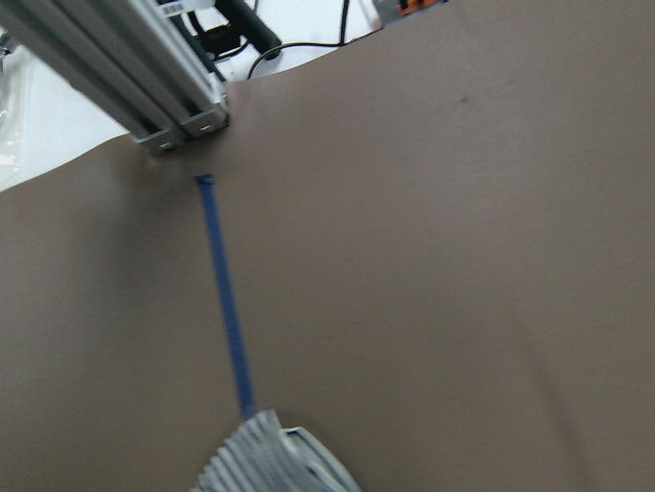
Input: Looking at this photo, what's the depth of the aluminium post at (154, 82)?
[A] 479 millimeters
[B] 290 millimeters
Output: B
Input: Is the distance from the camera to pixel (167, 200) smaller than the distance from the camera to pixel (405, 278)?
[A] No
[B] Yes
Output: A
Input: What's the depth of pixel (141, 154) in this frame?
[A] 643 millimeters
[B] 358 millimeters
[C] 1158 millimeters
Output: B
Input: Guess how far pixel (399, 213) is from the lens.
[A] 430 millimeters
[B] 300 millimeters
Output: B
Input: Guess how far pixel (182, 229) is from the lens.
[A] 625 millimeters
[B] 1178 millimeters
[C] 332 millimeters
Output: C
